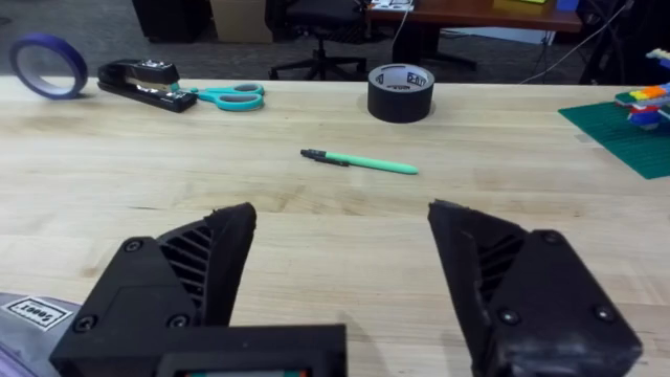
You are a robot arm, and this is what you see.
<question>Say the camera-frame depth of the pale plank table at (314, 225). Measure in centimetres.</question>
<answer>39.1 cm.</answer>
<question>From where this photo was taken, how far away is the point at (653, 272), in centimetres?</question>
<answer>34.2 cm.</answer>
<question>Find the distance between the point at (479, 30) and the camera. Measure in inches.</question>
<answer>124.8 in.</answer>
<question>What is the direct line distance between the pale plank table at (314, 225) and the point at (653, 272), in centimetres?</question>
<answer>31.3 cm.</answer>
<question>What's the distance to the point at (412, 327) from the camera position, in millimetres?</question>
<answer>305 mm.</answer>
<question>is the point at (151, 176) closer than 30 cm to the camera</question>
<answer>No.</answer>
